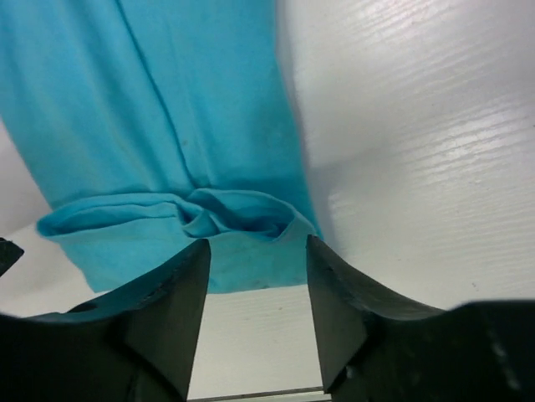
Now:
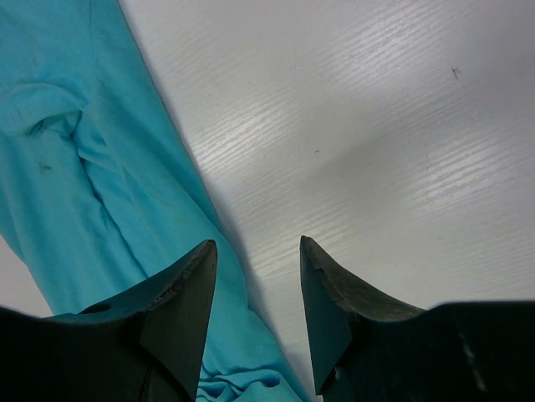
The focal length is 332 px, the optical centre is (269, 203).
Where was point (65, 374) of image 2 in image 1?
on the gripper
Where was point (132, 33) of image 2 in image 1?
out of view
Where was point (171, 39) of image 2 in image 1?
out of view
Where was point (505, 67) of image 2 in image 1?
out of view
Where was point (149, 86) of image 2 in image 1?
out of view
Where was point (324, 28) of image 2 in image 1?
out of view
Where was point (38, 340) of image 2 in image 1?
on the gripper
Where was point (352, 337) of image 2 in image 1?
on the gripper
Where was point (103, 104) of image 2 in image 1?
out of view
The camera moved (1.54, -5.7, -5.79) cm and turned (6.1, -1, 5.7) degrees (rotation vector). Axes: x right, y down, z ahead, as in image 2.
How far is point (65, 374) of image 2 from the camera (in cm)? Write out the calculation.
Same point in image 1: it moves with the camera, so can't triangulate
Depth by eye ~ 4.7 cm
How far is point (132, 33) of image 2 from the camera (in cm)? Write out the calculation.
Same point in image 1: out of view, so can't triangulate
Depth by eye ~ 22.1 cm
